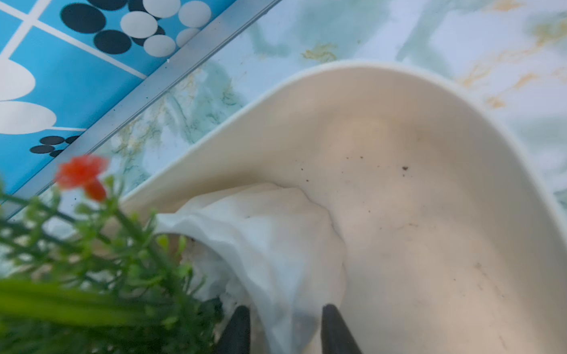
Let me know whether the spot at 491,291 is farther from the camera than 20 centimeters. Return a boolean.
Answer: false
Find the distance between the spot at 422,210 and the camera. No need to be exact.
Answer: ~14 centimeters
Given the spot at 505,85 and the spot at 359,42, return the one closer to the camera.
Answer: the spot at 505,85
What's the camera depth reading for the spot at 131,112? No need to be exact.
Answer: ~23 centimeters
distance camera the spot at 55,11
No need to be exact.
Answer: ~17 centimeters
